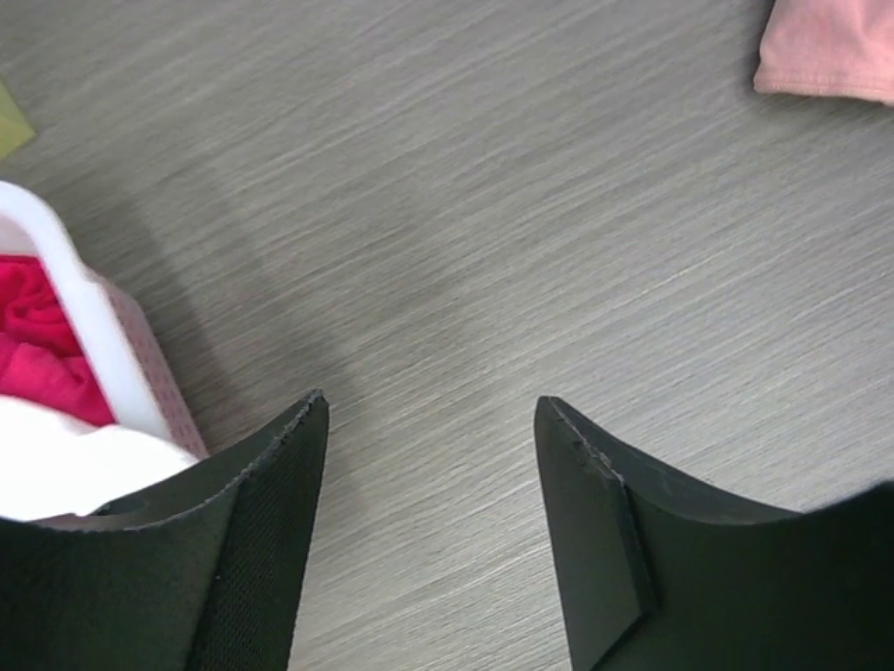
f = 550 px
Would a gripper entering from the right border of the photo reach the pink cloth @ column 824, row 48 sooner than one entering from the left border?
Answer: yes
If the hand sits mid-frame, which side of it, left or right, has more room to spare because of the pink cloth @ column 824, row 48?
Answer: left
